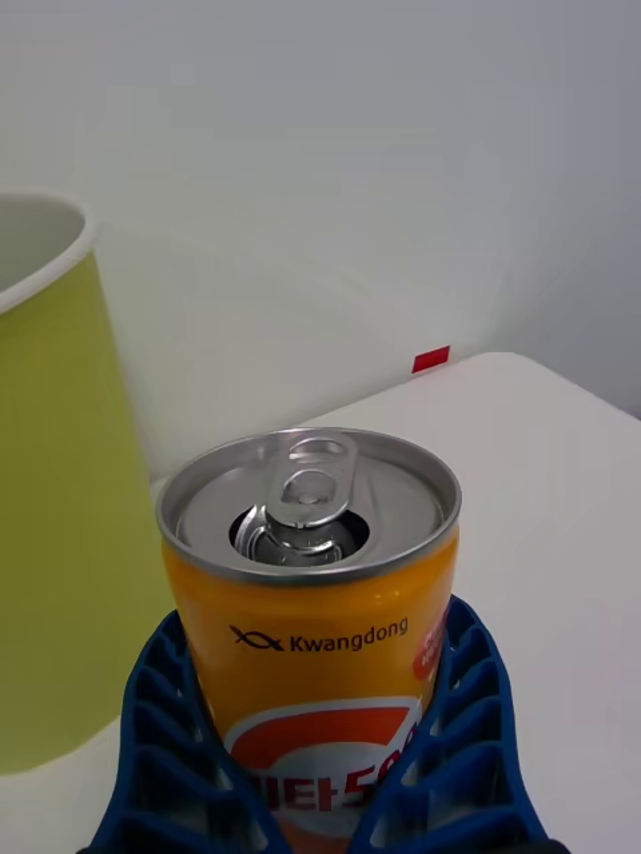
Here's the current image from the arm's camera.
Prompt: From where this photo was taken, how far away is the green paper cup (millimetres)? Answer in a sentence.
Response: The distance from the camera to the green paper cup is 222mm.

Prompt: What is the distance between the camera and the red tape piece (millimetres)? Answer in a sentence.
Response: Looking through the camera, the red tape piece is about 521mm away.

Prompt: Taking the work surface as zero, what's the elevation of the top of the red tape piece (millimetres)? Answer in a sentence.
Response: The top of the red tape piece is 16mm above the work surface.

